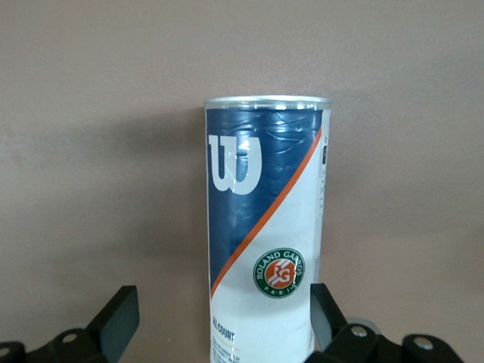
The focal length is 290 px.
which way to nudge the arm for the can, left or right right
